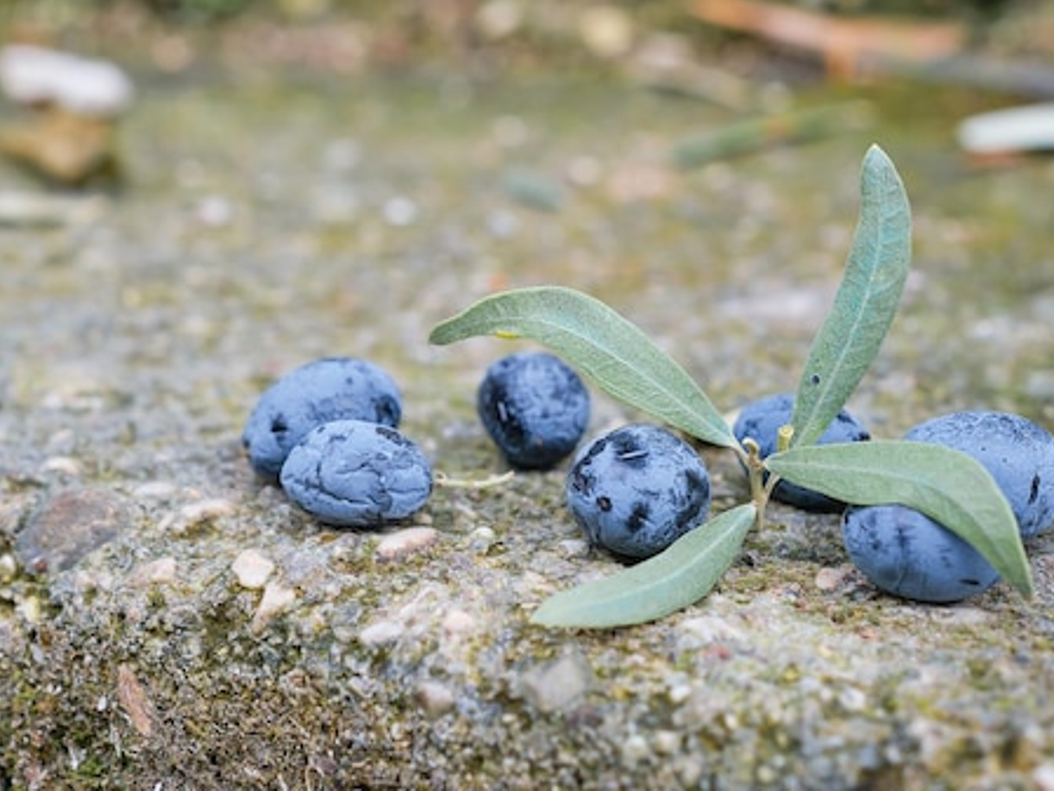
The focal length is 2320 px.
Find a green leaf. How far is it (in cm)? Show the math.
Location: (597, 353)
Opposite edges: (482, 299), (735, 440)
Size in the image = √((735 − 482)² + (440 − 299)²) = 290 px
Actual size ≈ 3.4 cm
Depth = focal length × actual size ÷ size in the image = 2320 × 3.4 ÷ 290 = 27.2 cm
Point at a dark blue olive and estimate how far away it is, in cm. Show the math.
Location: (914, 555)
Opposite edges: (843, 524), (989, 585)
Size in the image = √((989 − 843)² + (585 − 524)²) = 158 px
Actual size ≈ 1.7 cm
Depth = focal length × actual size ÷ size in the image = 2320 × 1.7 ÷ 158 = 25.0 cm
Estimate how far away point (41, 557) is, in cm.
29.0
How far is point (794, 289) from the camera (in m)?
0.384
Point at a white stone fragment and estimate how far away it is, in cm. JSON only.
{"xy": [62, 80], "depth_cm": 50.8}
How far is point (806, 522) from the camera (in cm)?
28.4
